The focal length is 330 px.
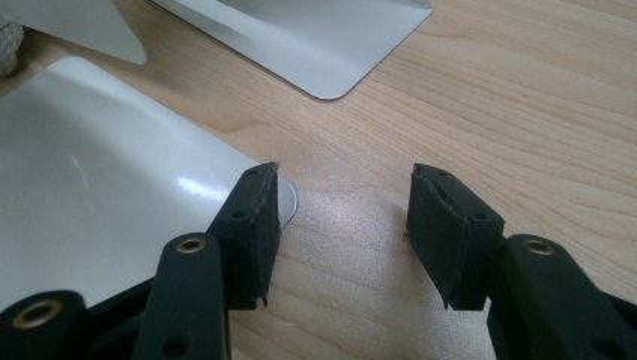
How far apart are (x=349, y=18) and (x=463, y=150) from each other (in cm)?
9.0

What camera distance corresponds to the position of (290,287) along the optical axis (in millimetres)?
101

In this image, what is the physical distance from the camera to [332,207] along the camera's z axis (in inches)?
4.47

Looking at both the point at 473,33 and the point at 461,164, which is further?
the point at 473,33

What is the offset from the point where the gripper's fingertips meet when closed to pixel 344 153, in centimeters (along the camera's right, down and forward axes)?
(0.1, -1.6, 1.2)

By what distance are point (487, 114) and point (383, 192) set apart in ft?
0.19

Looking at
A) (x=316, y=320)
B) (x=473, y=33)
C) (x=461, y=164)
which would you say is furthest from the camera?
(x=473, y=33)

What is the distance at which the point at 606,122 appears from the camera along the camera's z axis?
13.1 cm

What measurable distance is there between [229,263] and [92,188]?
8.2cm

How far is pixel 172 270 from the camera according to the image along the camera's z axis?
5.8 cm

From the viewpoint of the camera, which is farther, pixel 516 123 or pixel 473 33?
pixel 473 33

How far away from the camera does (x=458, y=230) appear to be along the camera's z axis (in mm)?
68

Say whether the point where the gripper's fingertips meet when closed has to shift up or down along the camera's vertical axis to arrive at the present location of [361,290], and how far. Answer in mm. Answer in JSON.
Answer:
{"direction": "down", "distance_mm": 27}

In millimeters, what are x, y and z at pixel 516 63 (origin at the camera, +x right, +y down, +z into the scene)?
(91, -53, 149)

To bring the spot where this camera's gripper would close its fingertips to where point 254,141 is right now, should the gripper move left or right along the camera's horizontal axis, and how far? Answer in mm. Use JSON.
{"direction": "left", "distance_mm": 34}

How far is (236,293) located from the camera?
0.232 ft

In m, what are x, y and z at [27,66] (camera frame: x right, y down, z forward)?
(-0.136, -0.053, 0.153)

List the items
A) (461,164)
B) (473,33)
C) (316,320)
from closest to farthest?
(316,320) → (461,164) → (473,33)

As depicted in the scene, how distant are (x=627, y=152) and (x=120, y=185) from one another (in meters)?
0.19

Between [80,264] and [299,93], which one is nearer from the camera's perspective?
[80,264]

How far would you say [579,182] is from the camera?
0.12 m

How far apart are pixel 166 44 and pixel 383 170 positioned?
0.12 m

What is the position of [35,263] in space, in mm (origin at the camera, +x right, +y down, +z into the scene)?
(-92, 27, 106)

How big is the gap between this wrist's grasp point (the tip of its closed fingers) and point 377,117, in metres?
0.04

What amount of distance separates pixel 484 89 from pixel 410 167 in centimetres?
5.5

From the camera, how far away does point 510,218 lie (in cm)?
11.1

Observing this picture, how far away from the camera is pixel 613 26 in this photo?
161mm
